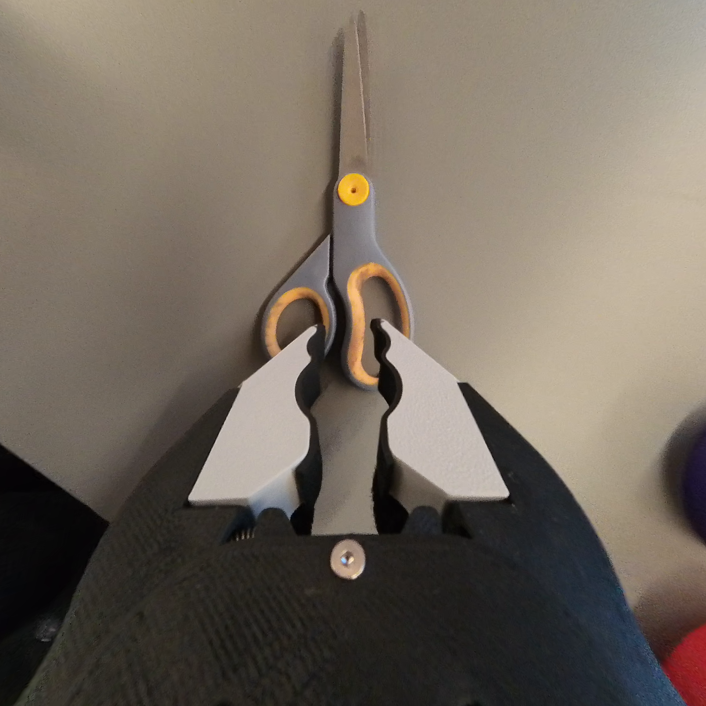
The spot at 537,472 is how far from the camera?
Approx. 0.068 m.
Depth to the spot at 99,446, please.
Approx. 0.185 m.
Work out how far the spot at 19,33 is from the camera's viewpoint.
Approx. 0.179 m.
